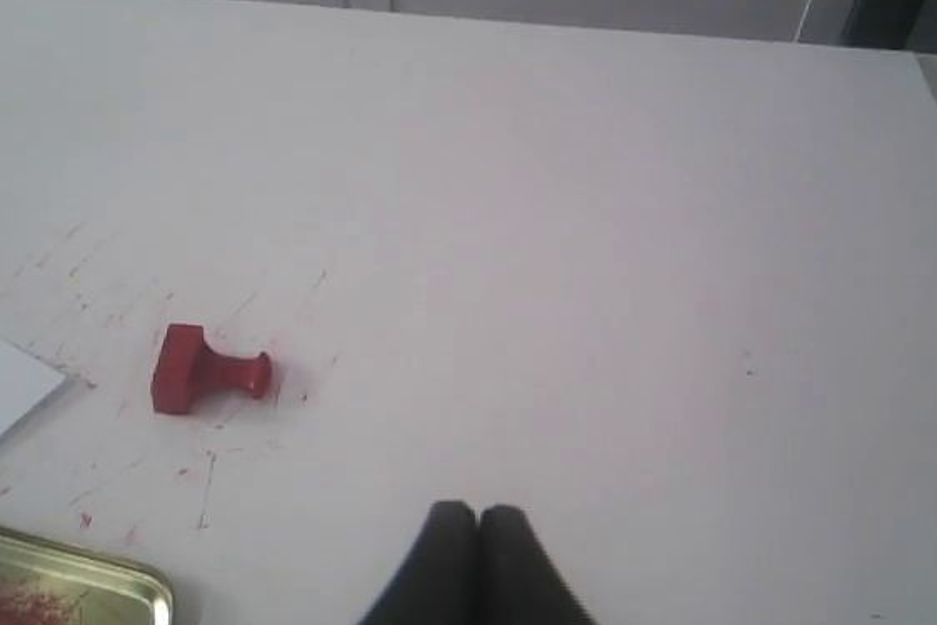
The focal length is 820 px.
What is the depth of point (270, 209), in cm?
49.3
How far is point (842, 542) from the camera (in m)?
0.351
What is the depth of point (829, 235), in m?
0.472
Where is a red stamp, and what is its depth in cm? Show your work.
Pixel: (205, 372)
Endpoints: (155, 366), (270, 385)
Span in the image = sqrt((270 - 155)^2 + (385 - 366)^2) = 117 px
Physical span ≈ 5.3 cm
Distance = focal length * physical span / span in the image = 820 * 5.3 / 117 = 37.1 cm
